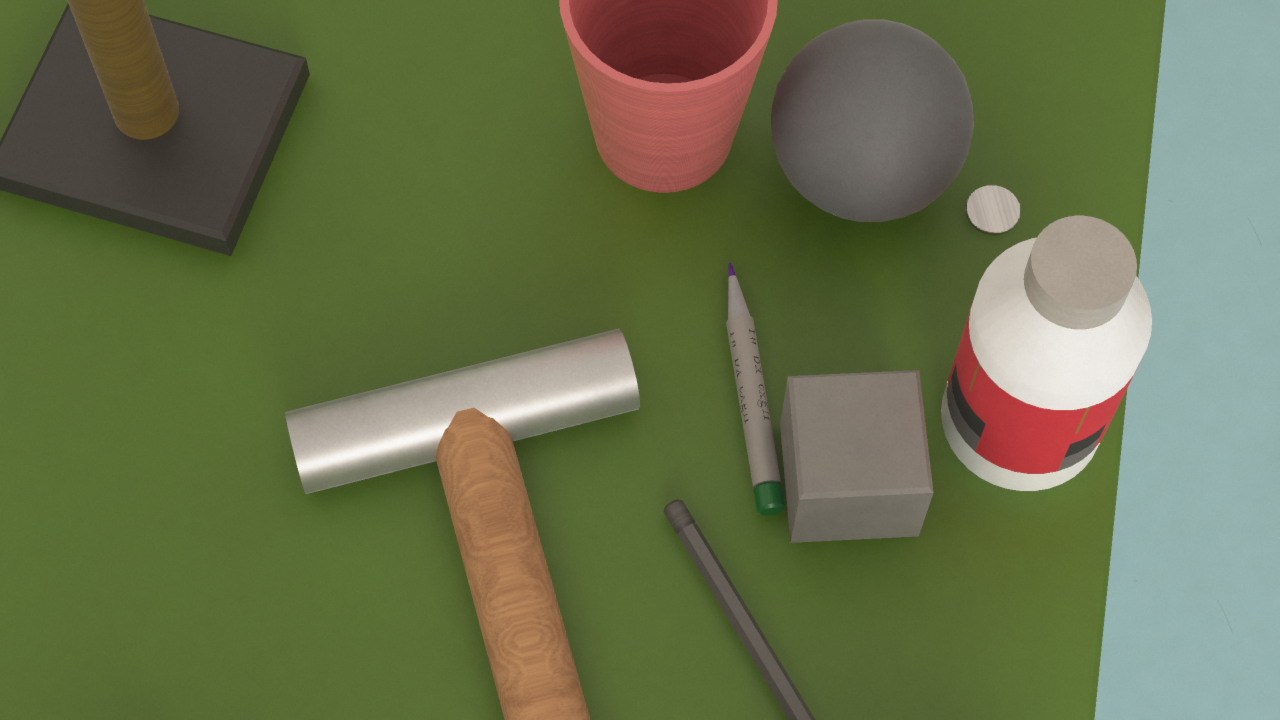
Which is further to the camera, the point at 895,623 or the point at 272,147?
the point at 272,147

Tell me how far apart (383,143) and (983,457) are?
233 mm

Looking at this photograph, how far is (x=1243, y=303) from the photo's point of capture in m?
1.54

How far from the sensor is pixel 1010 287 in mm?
669

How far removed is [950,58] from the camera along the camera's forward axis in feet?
2.45

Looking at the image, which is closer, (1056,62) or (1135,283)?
(1135,283)

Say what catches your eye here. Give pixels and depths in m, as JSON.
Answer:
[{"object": "bottle", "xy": [1046, 355], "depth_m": 0.664}, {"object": "cube", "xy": [855, 456], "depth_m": 0.700}]

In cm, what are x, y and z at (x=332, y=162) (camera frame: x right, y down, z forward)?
(-10.6, -6.8, 78.8)

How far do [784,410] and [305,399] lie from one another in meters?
0.16

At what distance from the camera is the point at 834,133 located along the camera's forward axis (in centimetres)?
72.9

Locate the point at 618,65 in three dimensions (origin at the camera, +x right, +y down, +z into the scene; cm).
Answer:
(-0.7, -10.1, 78.6)

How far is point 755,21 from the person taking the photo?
0.74 metres

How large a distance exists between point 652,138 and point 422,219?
9.0cm

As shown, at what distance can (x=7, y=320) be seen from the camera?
76.2cm

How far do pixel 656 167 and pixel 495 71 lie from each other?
78 millimetres

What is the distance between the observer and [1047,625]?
0.72 m

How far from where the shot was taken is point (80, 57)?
0.79 m
